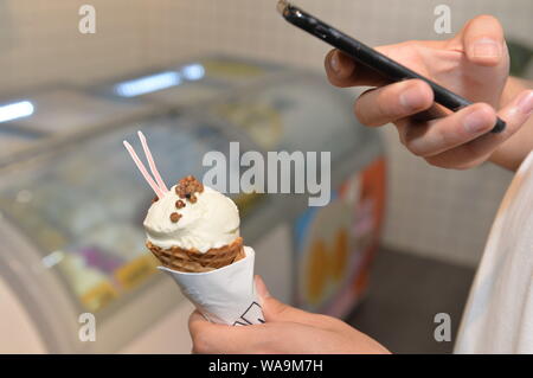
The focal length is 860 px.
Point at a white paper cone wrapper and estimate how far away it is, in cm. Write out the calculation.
Pixel: (224, 292)
Endpoints: (159, 268), (258, 302)
Size in the image = sqrt((258 - 159)**2 + (302 - 268)**2) = 105 px
Actual size ~ 7.2 cm
Distance = focal length * actual size / size in the image = 860 * 7.2 / 105 = 59.0 cm
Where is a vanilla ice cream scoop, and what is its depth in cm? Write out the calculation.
Pixel: (192, 220)
Endpoints: (143, 223), (239, 219)
Size in the image = sqrt((239 - 143)**2 + (223 - 219)**2) = 96 px
Actual size ~ 6.4 cm
Distance = focal length * actual size / size in the image = 860 * 6.4 / 96 = 57.3 cm
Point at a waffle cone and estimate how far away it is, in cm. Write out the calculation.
Pixel: (198, 257)
Endpoints: (155, 256), (244, 255)
Size in the image = sqrt((244 - 155)**2 + (256 - 255)**2) = 89 px
Actual size ~ 6.0 cm
Distance = focal length * actual size / size in the image = 860 * 6.0 / 89 = 58.0 cm
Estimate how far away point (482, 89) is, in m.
0.663
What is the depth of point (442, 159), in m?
0.648
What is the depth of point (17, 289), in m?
0.772
